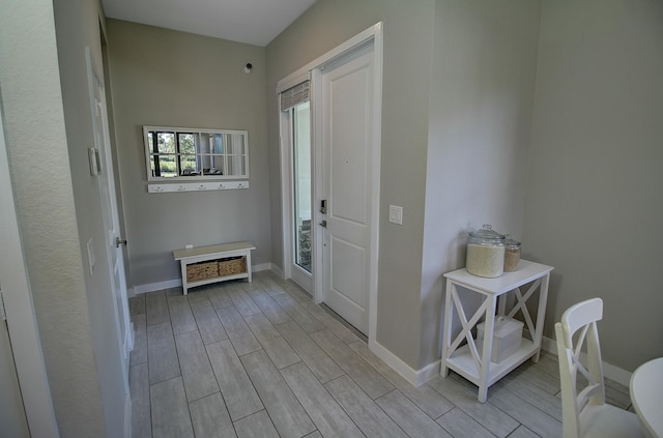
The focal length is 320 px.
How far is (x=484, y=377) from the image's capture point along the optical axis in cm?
193

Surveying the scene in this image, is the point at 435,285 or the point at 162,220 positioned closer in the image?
the point at 435,285

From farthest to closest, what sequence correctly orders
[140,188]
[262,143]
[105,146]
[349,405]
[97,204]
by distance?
[262,143] → [140,188] → [105,146] → [349,405] → [97,204]

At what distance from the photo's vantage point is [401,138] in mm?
2039

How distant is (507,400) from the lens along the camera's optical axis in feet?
6.53

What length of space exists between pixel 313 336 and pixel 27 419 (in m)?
1.89

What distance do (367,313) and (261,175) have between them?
2325 mm

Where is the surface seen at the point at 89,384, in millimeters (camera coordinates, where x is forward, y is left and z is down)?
(1163, 884, 606)

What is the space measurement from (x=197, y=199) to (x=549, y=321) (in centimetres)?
368

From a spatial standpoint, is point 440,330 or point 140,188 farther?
point 140,188

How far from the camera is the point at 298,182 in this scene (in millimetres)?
3760

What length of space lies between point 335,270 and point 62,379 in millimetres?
2186

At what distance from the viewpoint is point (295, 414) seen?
1896 mm

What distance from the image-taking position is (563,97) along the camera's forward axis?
2.27 metres

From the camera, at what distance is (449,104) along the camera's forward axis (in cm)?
192

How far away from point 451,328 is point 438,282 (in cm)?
36

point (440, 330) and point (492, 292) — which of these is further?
point (440, 330)

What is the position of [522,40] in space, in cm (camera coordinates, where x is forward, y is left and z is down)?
(224, -135, -126)

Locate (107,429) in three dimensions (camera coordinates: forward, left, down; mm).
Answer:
(1231, 868, 814)

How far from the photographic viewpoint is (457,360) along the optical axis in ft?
7.04

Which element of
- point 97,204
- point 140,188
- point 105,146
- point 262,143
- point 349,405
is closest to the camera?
point 97,204

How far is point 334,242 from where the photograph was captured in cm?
303

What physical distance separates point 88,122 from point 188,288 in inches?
95.8
